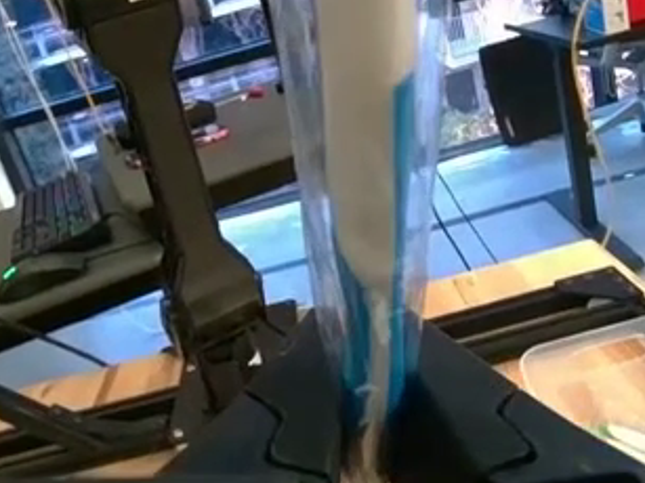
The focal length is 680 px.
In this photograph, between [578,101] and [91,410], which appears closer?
[91,410]

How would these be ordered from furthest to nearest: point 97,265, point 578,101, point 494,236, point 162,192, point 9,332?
1. point 494,236
2. point 578,101
3. point 97,265
4. point 9,332
5. point 162,192

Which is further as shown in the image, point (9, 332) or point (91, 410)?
point (9, 332)

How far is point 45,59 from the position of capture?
3466mm

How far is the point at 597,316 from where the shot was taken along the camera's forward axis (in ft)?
2.058

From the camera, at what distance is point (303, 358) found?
0.084 metres

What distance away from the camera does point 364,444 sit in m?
0.081

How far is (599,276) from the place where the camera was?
2.227ft

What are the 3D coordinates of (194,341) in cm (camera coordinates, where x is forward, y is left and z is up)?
(59.0, 11.2, -8.6)

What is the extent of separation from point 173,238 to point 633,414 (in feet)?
1.234

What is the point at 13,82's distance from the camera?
3.474 metres

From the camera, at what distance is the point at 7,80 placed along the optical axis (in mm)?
3463

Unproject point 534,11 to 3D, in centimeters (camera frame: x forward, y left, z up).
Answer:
(321.4, -101.0, 110.0)

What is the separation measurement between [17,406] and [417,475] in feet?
2.033

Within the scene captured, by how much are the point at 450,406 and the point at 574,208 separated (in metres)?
3.029

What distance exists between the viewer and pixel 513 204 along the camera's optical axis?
3.131 m

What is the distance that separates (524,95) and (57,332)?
3077 mm

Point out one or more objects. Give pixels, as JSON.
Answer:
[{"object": "toothbrush", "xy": [349, 85]}]
